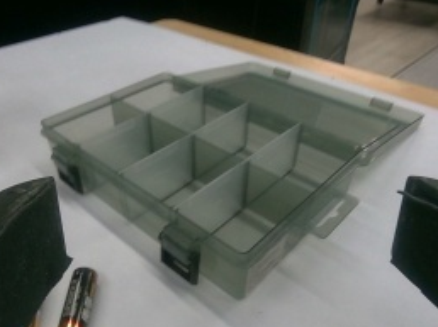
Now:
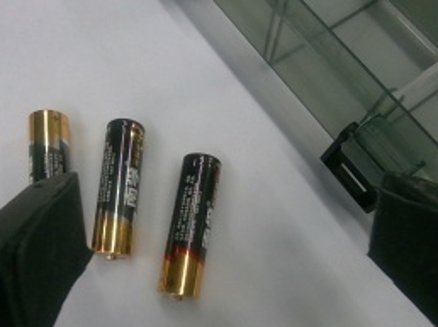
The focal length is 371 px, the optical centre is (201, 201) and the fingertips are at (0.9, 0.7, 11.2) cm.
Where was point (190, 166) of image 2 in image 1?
[75, 275]
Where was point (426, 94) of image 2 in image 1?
[224, 218]
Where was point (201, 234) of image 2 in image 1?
[81, 311]
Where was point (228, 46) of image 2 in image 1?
[105, 216]
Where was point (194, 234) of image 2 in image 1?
[75, 311]
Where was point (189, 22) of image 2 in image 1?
[81, 208]
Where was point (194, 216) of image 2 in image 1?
[76, 300]
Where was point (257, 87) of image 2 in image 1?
[123, 234]
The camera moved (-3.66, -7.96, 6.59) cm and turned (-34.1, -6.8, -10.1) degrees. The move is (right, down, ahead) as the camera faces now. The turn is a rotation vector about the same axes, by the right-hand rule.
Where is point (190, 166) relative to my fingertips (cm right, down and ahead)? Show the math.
Same point in image 1: (75, 275)
Lens distortion: small
Without the rotation = (75, 275) rotated by (34.1, 6.8, 10.1) degrees = (125, 26)
Parallax in y = 26 − 166 = -140 px
Pixels from centre = 26 − 201 = -175 px
Depth = (focal length × move down − pixels from centre × move ahead) ÷ parallax = (371 × (-7.96) − (-175) × 6.59) ÷ (-140) = (-2953.16 − (-1153.25)) ÷ (-140) = -1799.91 ÷ (-140) = 12.9 cm
Right of the camera = (x − centre x) × depth ÷ focal length = (190 − 201) × 12.9 ÷ 371 = -0.4 cm
Down from the camera = (y − centre y) × depth ÷ focal length = (166 − 201) × 12.9 ÷ 371 = -1.2 cm
Offset = (right, down, depth) − fingertips = (-0.4, -1.2, 12.9) − (0.9, 0.7, 11.2) = (-1.3, -1.9, 1.7) cm
If I closed now, would that point be between the fingertips? no
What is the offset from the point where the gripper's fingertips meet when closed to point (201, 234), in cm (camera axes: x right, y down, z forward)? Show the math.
Same point in image 1: (81, 311)
Lens distortion: small
Without the rotation = (81, 311) rotated by (34.1, 6.8, 10.1) degrees = (130, 65)
Parallax in y = 65 − 234 = -169 px
Pixels from centre = 65 − 201 = -136 px
Depth = (focal length × move down − pixels from centre × move ahead) ÷ parallax = (371 × (-7.96) − (-136) × 6.59) ÷ (-169) = (-2953.16 − (-896.24)) ÷ (-169) = -2056.92 ÷ (-169) = 12.2 cm
Right of the camera = (x − centre x) × depth ÷ focal length = (201 − 201) × 12.2 ÷ 371 = 0.0 cm
Down from the camera = (y − centre y) × depth ÷ focal length = (234 − 201) × 12.2 ÷ 371 = 1.1 cm
Offset = (right, down, depth) − fingertips = (0.0, 1.1, 12.2) − (0.9, 0.7, 11.2) = (-0.9, 0.4, 1.0) cm
If I closed now, would that point be between the fingertips? maybe
